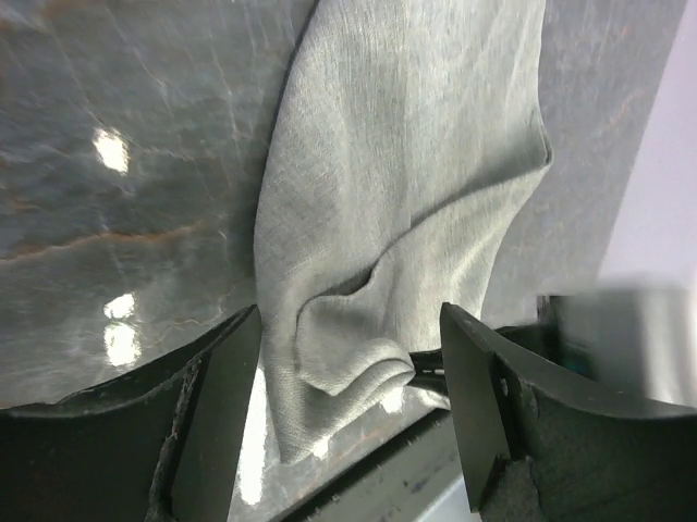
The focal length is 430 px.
Prompt: Would you say the spot at (x=396, y=62) sits under 10 cm away from the camera?
Response: no

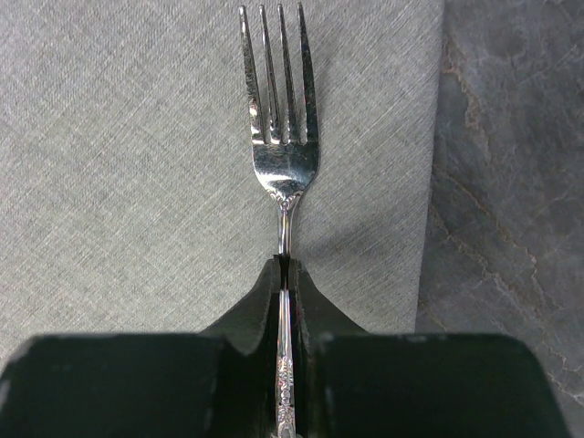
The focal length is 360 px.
Prompt: Would you say the spot at (x=458, y=321) sits under 30 cm away from the camera?
Response: yes

